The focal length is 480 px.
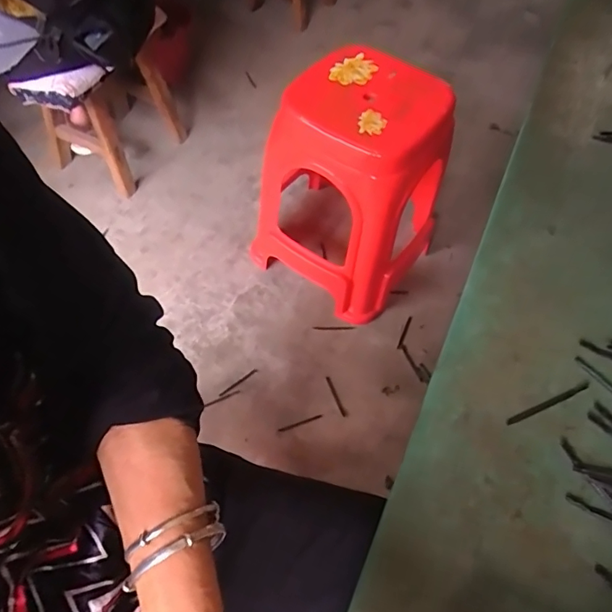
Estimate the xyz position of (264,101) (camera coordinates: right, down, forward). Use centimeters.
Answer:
(-14.6, -70.7, 166.8)

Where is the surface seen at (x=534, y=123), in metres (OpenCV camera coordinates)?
(0.330, -0.263, 0.697)

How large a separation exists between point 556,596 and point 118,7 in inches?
50.09

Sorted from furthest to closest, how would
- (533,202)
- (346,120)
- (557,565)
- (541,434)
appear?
(346,120) → (533,202) → (541,434) → (557,565)

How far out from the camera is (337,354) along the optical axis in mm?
1154

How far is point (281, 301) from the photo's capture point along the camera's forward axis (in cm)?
122.0

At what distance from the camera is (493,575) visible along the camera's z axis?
0.40 metres

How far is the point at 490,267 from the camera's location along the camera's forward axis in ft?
1.87

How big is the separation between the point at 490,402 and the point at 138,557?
1.152ft

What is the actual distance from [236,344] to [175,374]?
2.715 feet

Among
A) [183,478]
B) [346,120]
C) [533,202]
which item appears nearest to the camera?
[183,478]

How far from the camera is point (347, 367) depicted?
1.14 meters

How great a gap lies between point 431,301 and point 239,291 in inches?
19.30

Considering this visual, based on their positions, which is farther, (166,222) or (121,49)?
(166,222)

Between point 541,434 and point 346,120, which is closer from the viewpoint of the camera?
point 541,434

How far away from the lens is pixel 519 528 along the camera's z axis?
1.376ft

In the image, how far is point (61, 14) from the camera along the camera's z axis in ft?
3.25

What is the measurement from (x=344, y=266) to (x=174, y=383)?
2.649 ft

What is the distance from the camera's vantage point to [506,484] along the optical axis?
0.44m

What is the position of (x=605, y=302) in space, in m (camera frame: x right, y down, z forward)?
(0.338, -0.004, 0.542)

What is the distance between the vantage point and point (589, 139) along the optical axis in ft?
2.24

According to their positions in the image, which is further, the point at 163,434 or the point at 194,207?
the point at 194,207

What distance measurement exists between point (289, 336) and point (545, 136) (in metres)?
0.70
